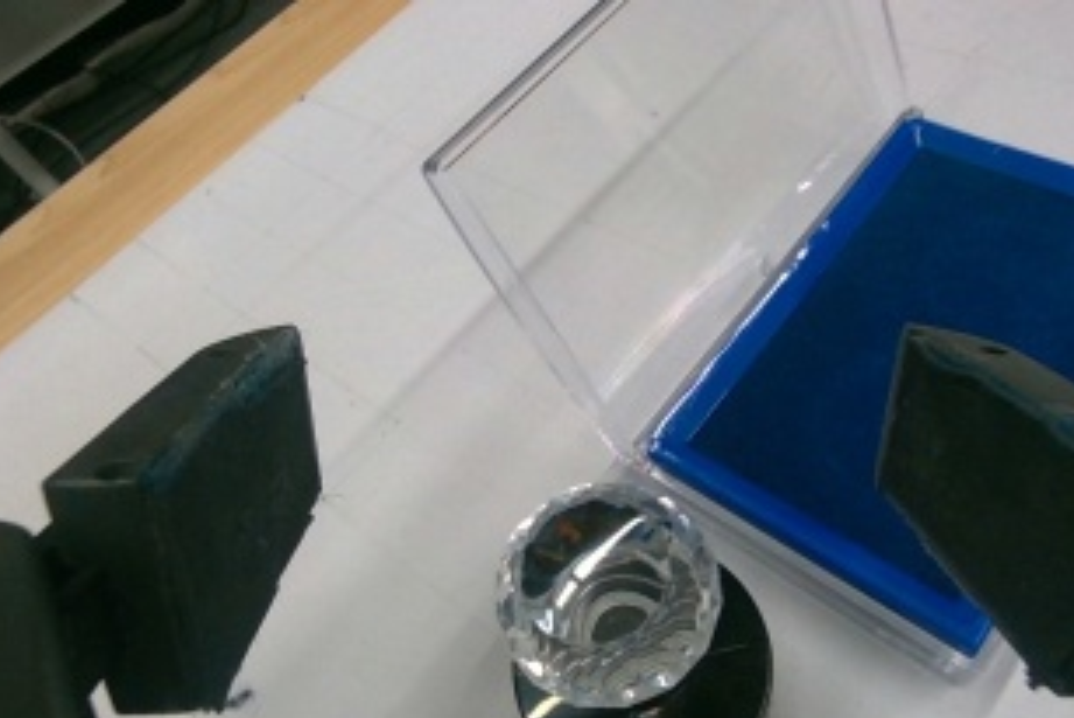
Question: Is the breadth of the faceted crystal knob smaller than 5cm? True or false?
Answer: true

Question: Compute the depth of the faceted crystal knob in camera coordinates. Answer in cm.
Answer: 12cm

